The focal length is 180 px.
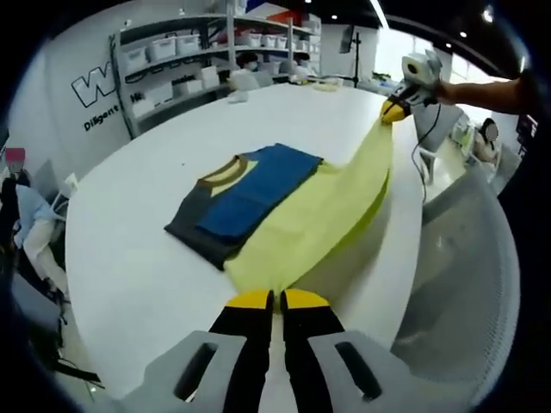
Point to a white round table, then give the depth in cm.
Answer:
(129,258), 25.0 cm

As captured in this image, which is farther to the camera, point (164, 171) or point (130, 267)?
point (164, 171)

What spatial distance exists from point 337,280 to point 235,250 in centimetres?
15.8

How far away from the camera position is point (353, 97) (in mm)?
1106

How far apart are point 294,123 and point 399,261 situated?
580 millimetres

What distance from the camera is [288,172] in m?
0.399

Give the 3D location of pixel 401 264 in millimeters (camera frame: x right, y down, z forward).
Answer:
(204, 97, 243)

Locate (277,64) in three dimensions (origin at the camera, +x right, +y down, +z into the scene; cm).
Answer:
(-2.4, -267.7, 269.2)

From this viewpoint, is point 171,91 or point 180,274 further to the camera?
point 171,91

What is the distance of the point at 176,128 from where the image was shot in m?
0.691

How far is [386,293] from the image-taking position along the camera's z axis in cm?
21.3

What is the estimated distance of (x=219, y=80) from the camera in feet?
7.159

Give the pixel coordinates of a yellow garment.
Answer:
(314, 219)

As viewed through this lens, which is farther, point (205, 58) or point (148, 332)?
point (205, 58)

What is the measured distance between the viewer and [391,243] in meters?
0.274

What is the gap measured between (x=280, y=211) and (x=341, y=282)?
163mm

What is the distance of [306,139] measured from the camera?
1.756 ft

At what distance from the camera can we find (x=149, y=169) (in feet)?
1.493

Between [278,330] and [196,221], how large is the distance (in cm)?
22.6
